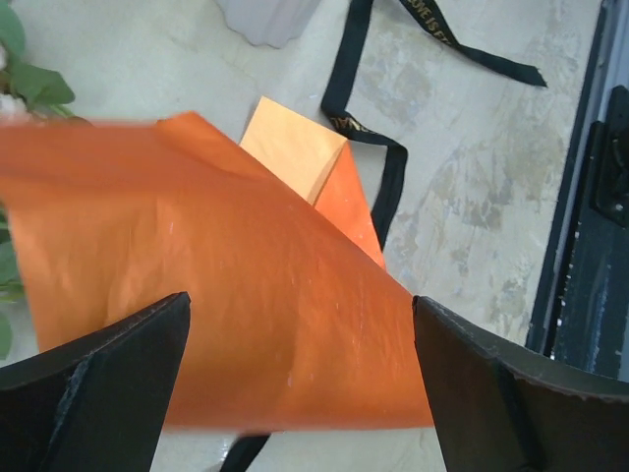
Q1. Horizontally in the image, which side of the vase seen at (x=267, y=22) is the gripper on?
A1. Right.

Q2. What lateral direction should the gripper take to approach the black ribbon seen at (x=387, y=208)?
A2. Right.

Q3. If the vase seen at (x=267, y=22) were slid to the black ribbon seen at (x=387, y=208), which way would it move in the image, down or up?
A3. Down.

